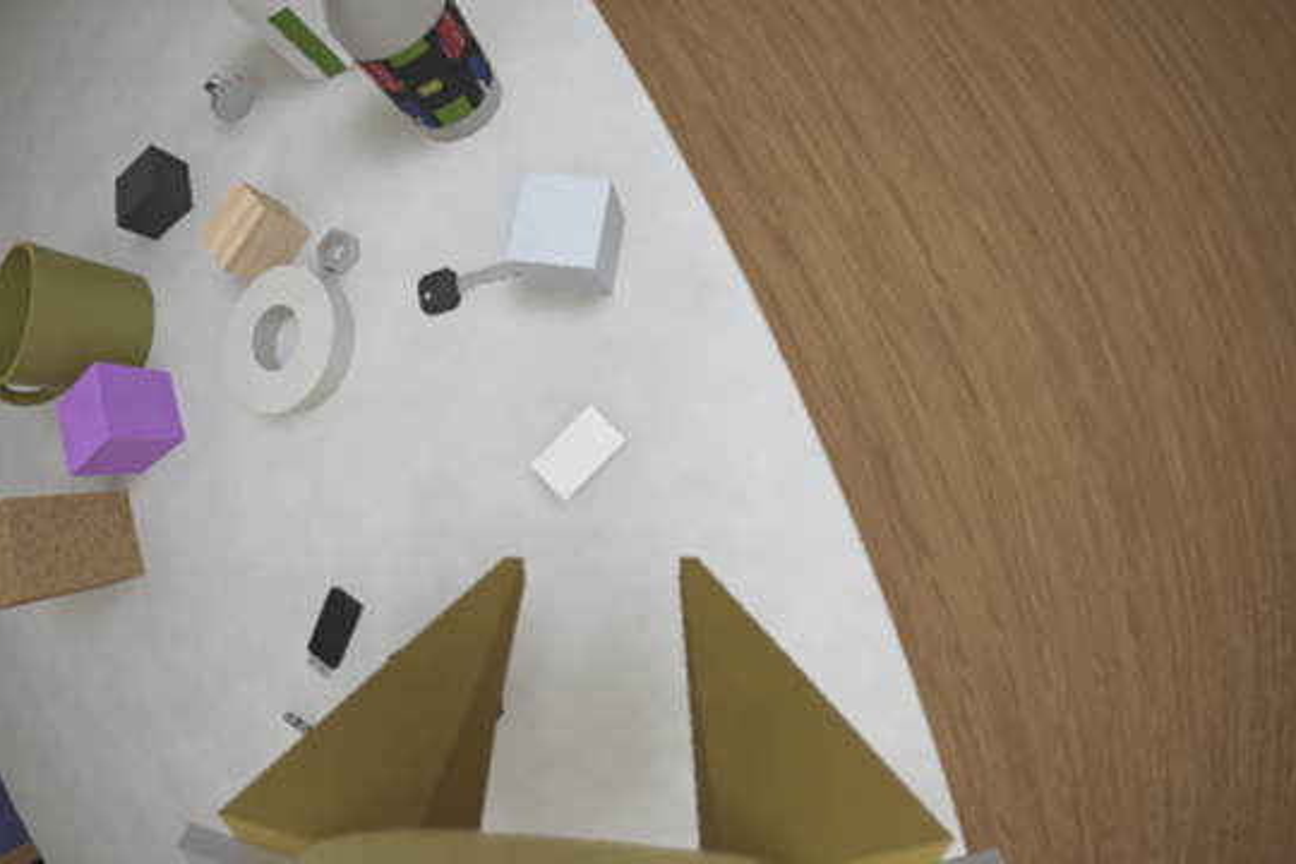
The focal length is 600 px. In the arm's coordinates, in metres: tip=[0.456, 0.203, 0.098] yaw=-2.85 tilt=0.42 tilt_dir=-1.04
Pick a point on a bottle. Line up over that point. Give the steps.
Bottle: pixel (421, 61)
Spot straight below the gripper: (641, 519)
Offset right in the picture ≈ -0.079 m
Offset up in the picture ≈ 0.181 m
Picture right, in the arm's axes = (cos(yaw), sin(yaw)) = (cos(-2.85), sin(-2.85)) = (-0.958, -0.287)
Picture up, in the arm's axes = (-sin(yaw), cos(yaw)) = (0.287, -0.958)
Move = offset right × picture right + offset up × picture up = -0.079 × (-0.958, -0.287) + 0.181 × (0.287, -0.958) = (0.128, -0.151) m
Target = tip + move = (0.456, 0.203) + (0.128, -0.151) = (0.584, 0.052) m
Length of the move = √(0.128² + (-0.151)²) = 0.198 m
Already lined up (within 0.02 m)? 0.198 ≥ 0.02, so no
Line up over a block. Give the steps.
Block: pixel (579, 452)
Spot straight below the gripper: (641, 519)
Offset right in the picture ≈ -0.023 m
Offset up in the picture ≈ 0.029 m
Picture right, in the arm's axes = (cos(yaw), sin(yaw)) = (cos(-2.85), sin(-2.85)) = (-0.958, -0.287)
Picture up, in the arm's axes = (-sin(yaw), cos(yaw)) = (0.287, -0.958)
Move = offset right × picture right + offset up × picture up = -0.023 × (-0.958, -0.287) + 0.029 × (0.287, -0.958) = (0.030, -0.021) m
Target = tip + move = (0.456, 0.203) + (0.030, -0.021) = (0.486, 0.182) m
Length of the move = √(0.030² + (-0.021)²) = 0.037 m
Already lined up (within 0.02 m)? 0.037 ≥ 0.02, so no
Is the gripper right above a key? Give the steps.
Key: pixel (454, 284)
Spot straight below the gripper: (641, 519)
Offset right in the picture ≈ -0.082 m
Offset up in the picture ≈ 0.103 m
Picture right, in the arm's axes = (cos(yaw), sin(yaw)) = (cos(-2.85), sin(-2.85)) = (-0.958, -0.287)
Picture up, in the arm's axes = (-sin(yaw), cos(yaw)) = (0.287, -0.958)
Move = offset right × picture right + offset up × picture up = -0.082 × (-0.958, -0.287) + 0.103 × (0.287, -0.958) = (0.108, -0.075) m
Target = tip + move = (0.456, 0.203) + (0.108, -0.075) = (0.564, 0.128) m
Length of the move = √(0.108² + (-0.075)²) = 0.131 m
Lined up (within 0.02 m)? 0.131 ≥ 0.02, so no
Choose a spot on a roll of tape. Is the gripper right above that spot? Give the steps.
Roll of tape: pixel (318, 346)
Spot straight below the gripper: (641, 519)
Offset right in the picture ≈ -0.144 m
Offset up in the picture ≈ 0.076 m
Picture right, in the arm's axes = (cos(yaw), sin(yaw)) = (cos(-2.85), sin(-2.85)) = (-0.958, -0.287)
Picture up, in the arm's axes = (-sin(yaw), cos(yaw)) = (0.287, -0.958)
Move = offset right × picture right + offset up × picture up = -0.144 × (-0.958, -0.287) + 0.076 × (0.287, -0.958) = (0.160, -0.031) m
Target = tip + move = (0.456, 0.203) + (0.160, -0.031) = (0.616, 0.172) m
Length of the move = √(0.160² + (-0.031)²) = 0.163 m
Lined up (within 0.02 m)? 0.163 ≥ 0.02, so no
